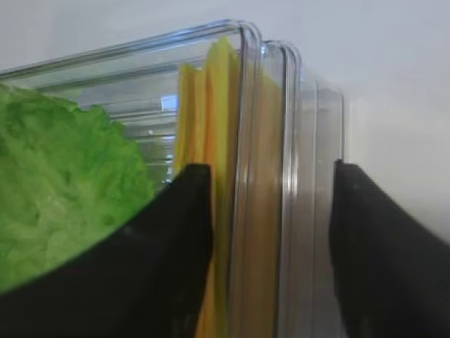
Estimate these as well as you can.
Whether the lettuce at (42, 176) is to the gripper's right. No.
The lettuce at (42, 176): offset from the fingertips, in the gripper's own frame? 0.114 m left / 0.062 m down / 0.119 m forward.
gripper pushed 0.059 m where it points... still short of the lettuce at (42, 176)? Yes.
